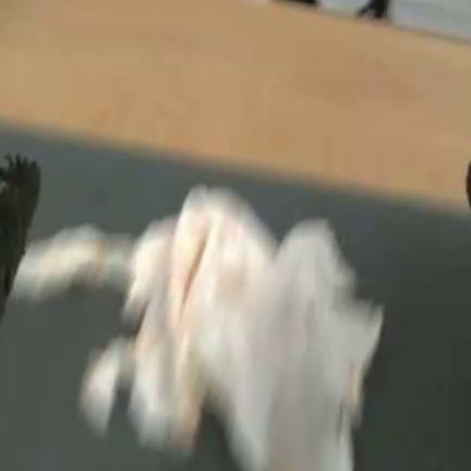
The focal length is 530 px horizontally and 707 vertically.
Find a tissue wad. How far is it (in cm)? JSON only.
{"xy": [228, 331], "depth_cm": 19.4}
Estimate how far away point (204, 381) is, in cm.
19.4
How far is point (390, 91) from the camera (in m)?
0.398
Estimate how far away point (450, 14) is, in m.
2.642
